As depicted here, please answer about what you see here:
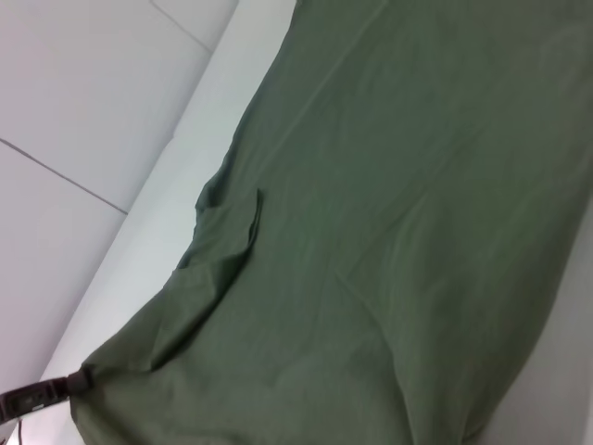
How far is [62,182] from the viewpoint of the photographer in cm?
95.9

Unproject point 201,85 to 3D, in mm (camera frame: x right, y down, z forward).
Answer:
(-192, -267, 1080)

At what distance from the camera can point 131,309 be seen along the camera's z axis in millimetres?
715

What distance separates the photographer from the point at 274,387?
1.261 feet

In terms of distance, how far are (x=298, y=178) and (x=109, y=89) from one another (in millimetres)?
643

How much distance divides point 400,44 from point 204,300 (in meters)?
0.295

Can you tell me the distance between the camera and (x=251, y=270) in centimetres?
50.2

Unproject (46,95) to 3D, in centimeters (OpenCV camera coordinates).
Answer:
(-43.0, -22.0, 95.7)

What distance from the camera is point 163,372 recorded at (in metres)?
0.518

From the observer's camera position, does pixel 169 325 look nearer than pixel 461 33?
No

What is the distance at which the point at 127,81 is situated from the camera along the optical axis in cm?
104.9

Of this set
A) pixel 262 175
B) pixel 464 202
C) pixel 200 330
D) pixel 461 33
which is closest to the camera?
pixel 464 202

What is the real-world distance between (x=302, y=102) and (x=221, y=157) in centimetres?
18.4

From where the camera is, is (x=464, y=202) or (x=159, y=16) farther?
(x=159, y=16)

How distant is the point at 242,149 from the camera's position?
0.688 meters

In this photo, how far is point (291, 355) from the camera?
1.279ft

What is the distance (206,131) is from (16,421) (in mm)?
533

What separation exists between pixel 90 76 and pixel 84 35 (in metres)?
0.073

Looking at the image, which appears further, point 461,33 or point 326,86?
point 326,86

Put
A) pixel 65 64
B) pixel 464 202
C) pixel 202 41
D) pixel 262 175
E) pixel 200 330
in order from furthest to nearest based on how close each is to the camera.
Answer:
pixel 202 41, pixel 65 64, pixel 262 175, pixel 200 330, pixel 464 202

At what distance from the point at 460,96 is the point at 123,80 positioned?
0.806 metres

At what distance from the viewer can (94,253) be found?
98.2cm

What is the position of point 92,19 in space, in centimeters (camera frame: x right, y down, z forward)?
(-37.6, -36.9, 101.9)
